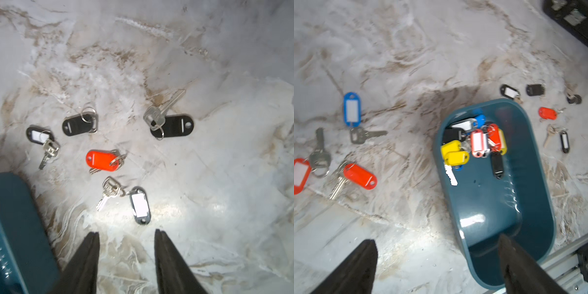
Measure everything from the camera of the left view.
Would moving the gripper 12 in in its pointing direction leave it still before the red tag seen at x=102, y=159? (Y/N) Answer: N
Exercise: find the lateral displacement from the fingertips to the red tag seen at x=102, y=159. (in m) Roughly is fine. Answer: From here, 0.04 m left.
